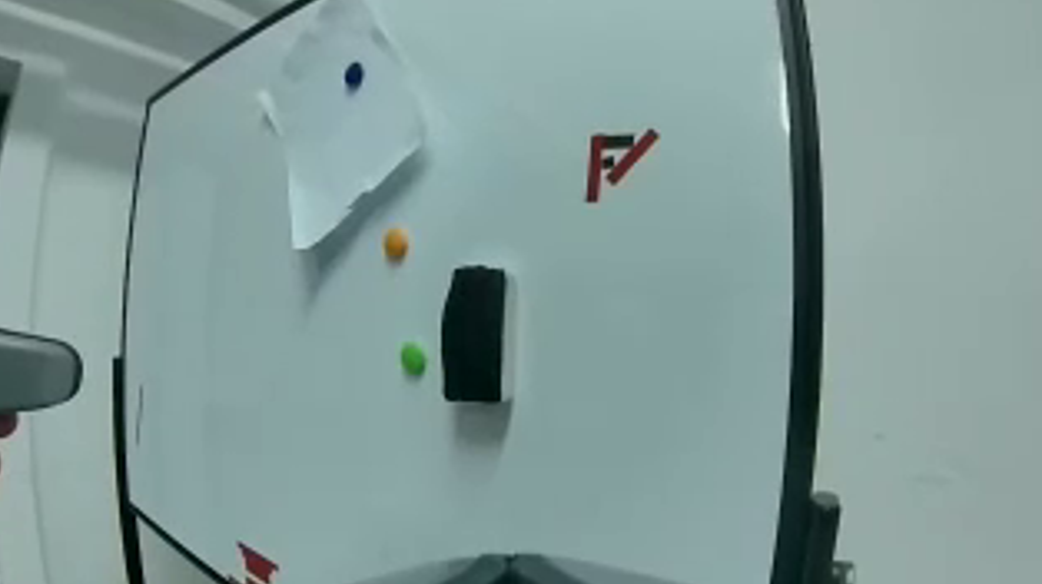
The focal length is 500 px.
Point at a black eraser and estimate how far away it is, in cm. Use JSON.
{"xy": [476, 316], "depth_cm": 41.0}
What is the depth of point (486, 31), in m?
0.468
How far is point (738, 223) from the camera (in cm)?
33.9
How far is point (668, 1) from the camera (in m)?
0.373
